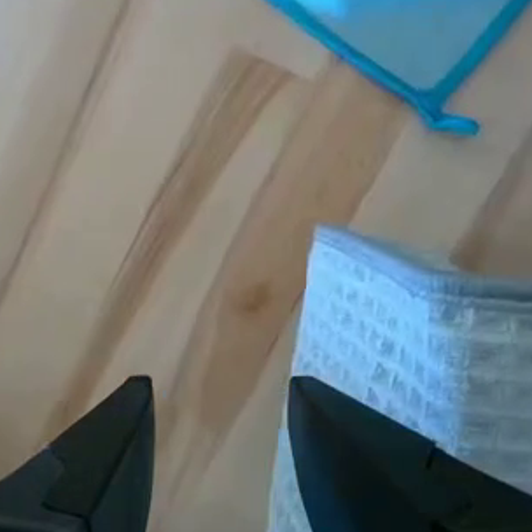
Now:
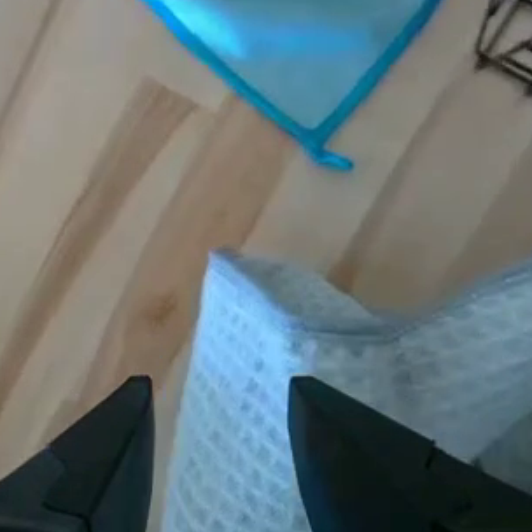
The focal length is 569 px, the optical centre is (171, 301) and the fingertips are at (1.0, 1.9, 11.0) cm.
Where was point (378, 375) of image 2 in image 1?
out of view
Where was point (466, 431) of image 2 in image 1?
out of view
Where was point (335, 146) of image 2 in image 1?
[456, 107]
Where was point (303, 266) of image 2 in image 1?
[421, 245]
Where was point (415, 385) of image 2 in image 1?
out of view
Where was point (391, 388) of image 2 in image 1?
out of view
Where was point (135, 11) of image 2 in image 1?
out of view
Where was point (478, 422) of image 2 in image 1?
out of view
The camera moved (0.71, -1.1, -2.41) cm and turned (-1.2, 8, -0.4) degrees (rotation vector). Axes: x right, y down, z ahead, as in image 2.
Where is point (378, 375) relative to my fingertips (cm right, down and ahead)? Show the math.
Match in image 1: out of view, so can't triangulate
Depth by eye ≈ 14.7 cm
Right of the camera = (x − centre x) × depth ÷ focal length = (378 − 171) × 14.7 ÷ 569 = 5.3 cm
Down from the camera = (y − centre y) × depth ÷ focal length = (375 − 301) × 14.7 ÷ 569 = 1.9 cm
Offset = (right, down, depth) − fingertips = (5.3, 1.9, 14.7) − (1.0, 1.9, 11.0) = (4.3, 0.0, 3.7) cm
Would the fingertips close on that exact spot? no
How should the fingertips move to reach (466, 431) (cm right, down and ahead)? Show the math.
Match in image 1: out of view, so can't triangulate
Depth by eye ≈ 15.7 cm
Right of the camera = (x − centre x) × depth ÷ focal length = (466 − 171) × 15.7 ÷ 569 = 8.1 cm
Down from the camera = (y − centre y) × depth ÷ focal length = (431 − 301) × 15.7 ÷ 569 = 3.6 cm
Offset = (right, down, depth) − fingertips = (8.1, 3.6, 15.7) − (1.0, 1.9, 11.0) = (7.1, 1.7, 4.7) cm
Would the fingertips close on that exact spot? no
